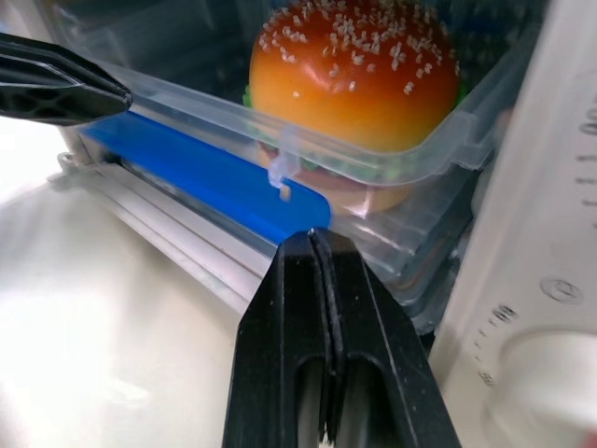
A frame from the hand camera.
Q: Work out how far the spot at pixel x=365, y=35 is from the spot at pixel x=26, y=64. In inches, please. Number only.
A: 4.8
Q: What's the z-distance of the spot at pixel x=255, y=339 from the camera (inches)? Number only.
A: 2.5
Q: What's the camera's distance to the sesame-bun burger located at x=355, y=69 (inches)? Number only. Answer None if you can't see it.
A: 5.3
